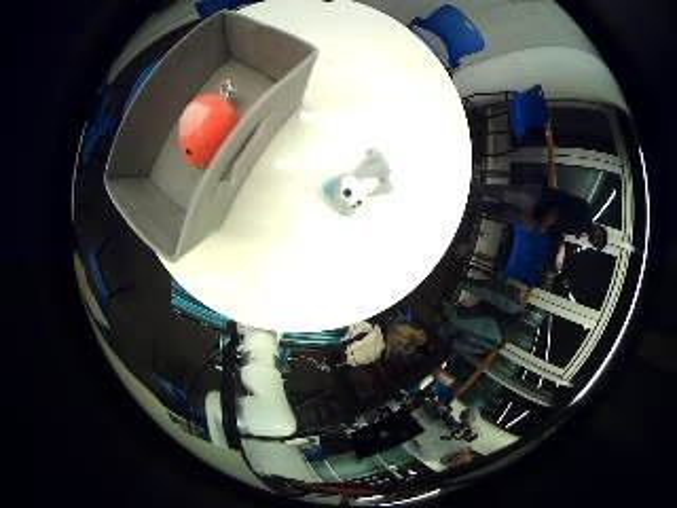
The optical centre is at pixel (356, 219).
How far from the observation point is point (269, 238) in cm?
30.6

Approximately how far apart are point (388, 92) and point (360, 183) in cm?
28.6

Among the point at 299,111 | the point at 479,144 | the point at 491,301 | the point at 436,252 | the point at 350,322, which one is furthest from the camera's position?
the point at 479,144

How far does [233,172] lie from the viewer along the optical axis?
175 mm

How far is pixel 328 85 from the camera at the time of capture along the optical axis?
0.303 metres

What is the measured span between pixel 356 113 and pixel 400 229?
0.328 metres

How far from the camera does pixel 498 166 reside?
6.313 ft

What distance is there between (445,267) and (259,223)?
2.057m

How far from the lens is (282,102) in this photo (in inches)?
7.17

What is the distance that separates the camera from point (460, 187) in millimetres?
539

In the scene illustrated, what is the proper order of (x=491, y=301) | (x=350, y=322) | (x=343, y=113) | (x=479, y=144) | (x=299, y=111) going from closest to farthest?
1. (x=299, y=111)
2. (x=343, y=113)
3. (x=350, y=322)
4. (x=491, y=301)
5. (x=479, y=144)

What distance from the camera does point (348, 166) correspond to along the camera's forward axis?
1.162 feet

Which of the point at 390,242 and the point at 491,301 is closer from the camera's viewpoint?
the point at 390,242

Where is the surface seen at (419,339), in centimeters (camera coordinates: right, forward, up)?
(47.6, 98.4, -97.9)

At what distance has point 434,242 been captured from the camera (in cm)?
51.6

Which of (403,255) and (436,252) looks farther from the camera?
(436,252)

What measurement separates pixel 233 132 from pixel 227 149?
22 mm

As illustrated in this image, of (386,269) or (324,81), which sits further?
(386,269)

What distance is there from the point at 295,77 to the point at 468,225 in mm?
2391

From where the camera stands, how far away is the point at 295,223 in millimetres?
325

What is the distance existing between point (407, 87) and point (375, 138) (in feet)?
0.713

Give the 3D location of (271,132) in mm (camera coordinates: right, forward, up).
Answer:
(-155, 242, 146)

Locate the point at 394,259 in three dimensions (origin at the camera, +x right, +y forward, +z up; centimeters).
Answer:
(10.5, 45.1, -13.2)
